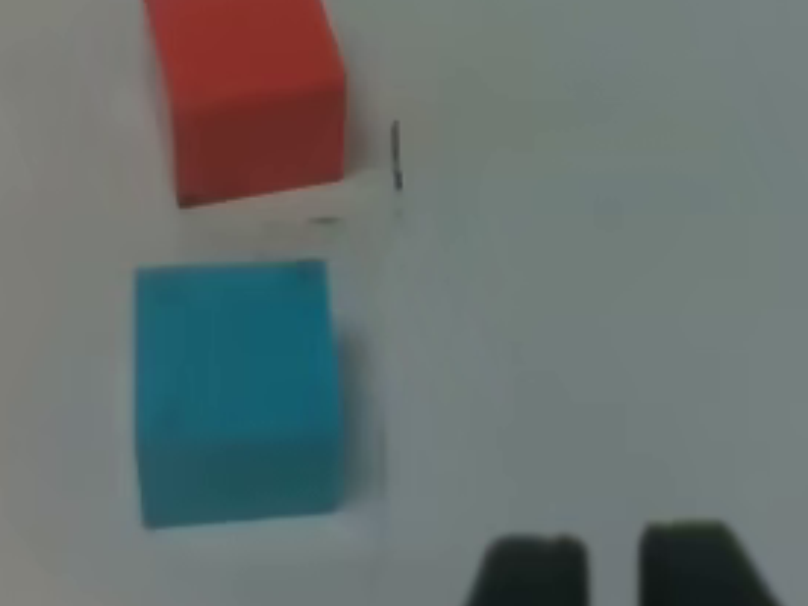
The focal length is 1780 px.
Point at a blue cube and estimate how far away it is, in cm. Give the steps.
Pixel: (233, 351)
Opposite edges: (224, 264), (247, 519)
Size in the image = sqrt((247 - 224)^2 + (519 - 264)^2) = 256 px
True size ≈ 5.3 cm
Distance = focal length * true size / size in the image = 1780 * 5.3 / 256 = 36.9 cm
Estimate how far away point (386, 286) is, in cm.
42.1
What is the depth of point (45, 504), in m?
0.38
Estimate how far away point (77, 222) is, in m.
0.42
